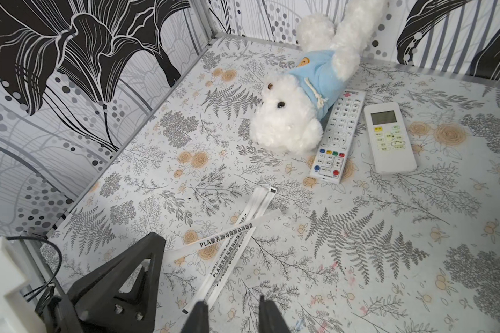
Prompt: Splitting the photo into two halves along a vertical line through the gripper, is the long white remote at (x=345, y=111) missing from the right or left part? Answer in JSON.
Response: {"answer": "left"}

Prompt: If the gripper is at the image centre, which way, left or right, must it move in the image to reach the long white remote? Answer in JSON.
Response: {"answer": "right"}

